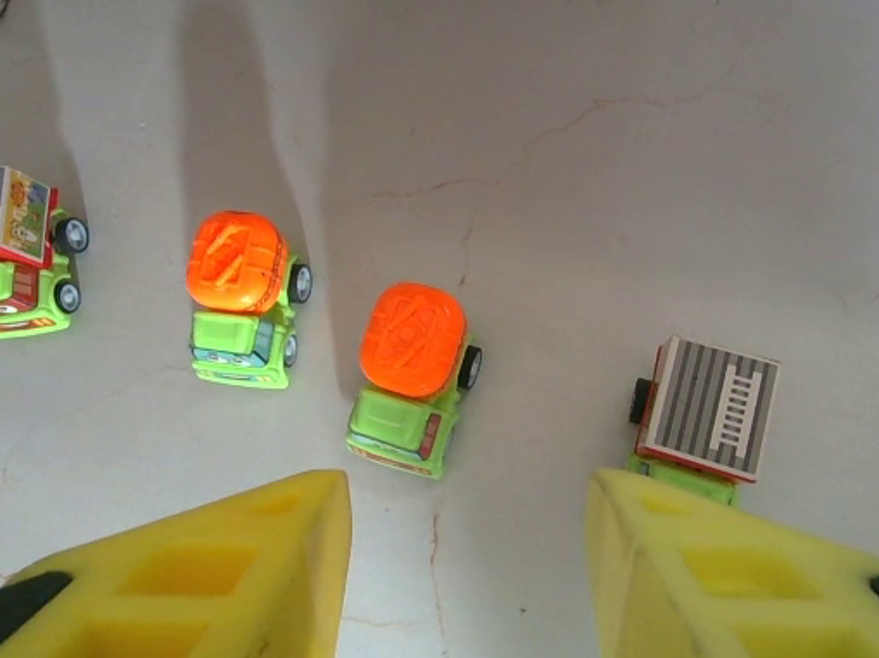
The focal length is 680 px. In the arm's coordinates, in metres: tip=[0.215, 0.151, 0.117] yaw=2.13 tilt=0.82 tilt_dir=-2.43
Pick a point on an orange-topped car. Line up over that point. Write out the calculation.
Orange-topped car: at (411, 373)
Spot straight below the gripper: (525, 502)
Gap right in the picture ≈ -0.025 m
Gap up in the picture ≈ 0.031 m
Picture right, in the arm's axes = (cos(yaw), sin(yaw)) = (cos(2.13), sin(2.13)) = (-0.531, 0.848)
Picture up, in the arm's axes = (-sin(yaw), cos(yaw)) = (-0.848, -0.531)
Move = gap right · picture right + gap up · picture up = -0.025 · (-0.531, 0.848) + 0.031 · (-0.848, -0.531) = (-0.013, -0.038) m
Goal = tip + move = (0.215, 0.151) + (-0.013, -0.038) = (0.202, 0.113) m
Length of the move = √((-0.013)² + (-0.038)²) = 0.040 m
Lined up before the move (within 0.02 m)? 0.040 ≥ 0.02, so no
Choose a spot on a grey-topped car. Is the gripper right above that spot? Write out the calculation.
Grey-topped car: at (705, 417)
Spot straight below the gripper: (525, 502)
Gap right in the picture ≈ 0.045 m
Gap up in the picture ≈ 0.020 m
Picture right, in the arm's axes = (cos(yaw), sin(yaw)) = (cos(2.13), sin(2.13)) = (-0.531, 0.848)
Picture up, in the arm's axes = (-sin(yaw), cos(yaw)) = (-0.848, -0.531)
Move = gap right · picture right + gap up · picture up = 0.045 · (-0.531, 0.848) + 0.020 · (-0.848, -0.531) = (-0.041, 0.028) m
Goal = tip + move = (0.215, 0.151) + (-0.041, 0.028) = (0.174, 0.179) m
Length of the move = √((-0.041)² + 0.028²) = 0.050 m
Lined up (within 0.02 m)? 0.050 ≥ 0.02, so no
